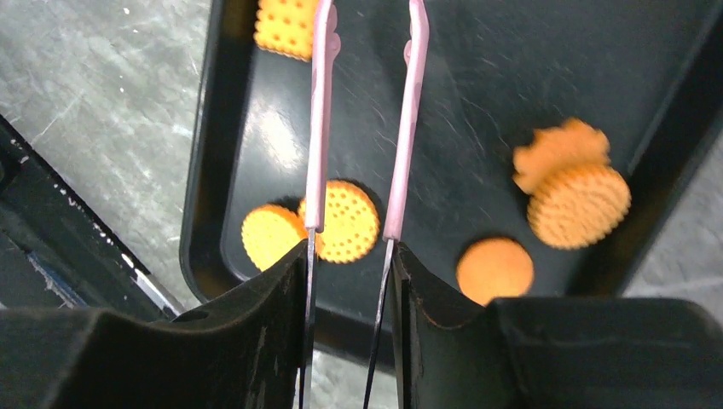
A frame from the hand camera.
- If the image is read out row by row starting from the top, is the dotted orange round located at (345, 221) reached before the square located at (286, 25)?
= no
- A graduated filter darkens the photo progressively toward its bottom edge. Which of the square located at (286, 25) or the dotted orange round located at (345, 221) gets darkened more?
= the dotted orange round
